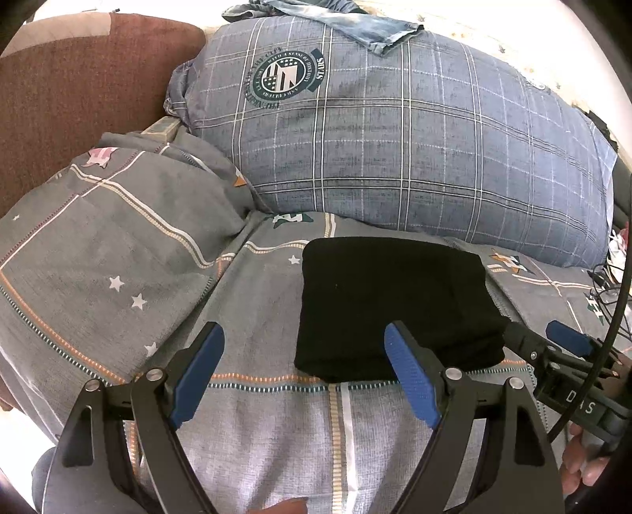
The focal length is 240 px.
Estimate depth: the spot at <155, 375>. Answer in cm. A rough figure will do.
I'd say 7 centimeters.
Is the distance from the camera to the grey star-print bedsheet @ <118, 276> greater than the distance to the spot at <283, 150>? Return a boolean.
false
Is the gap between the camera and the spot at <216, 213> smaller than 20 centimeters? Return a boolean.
false
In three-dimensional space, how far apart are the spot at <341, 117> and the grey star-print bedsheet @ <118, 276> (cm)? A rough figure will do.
About 41 centimeters, straight-line.
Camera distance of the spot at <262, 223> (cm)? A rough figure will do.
Somewhere near 42 centimeters.
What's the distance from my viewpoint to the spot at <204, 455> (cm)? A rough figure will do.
Depth: 12 centimeters.
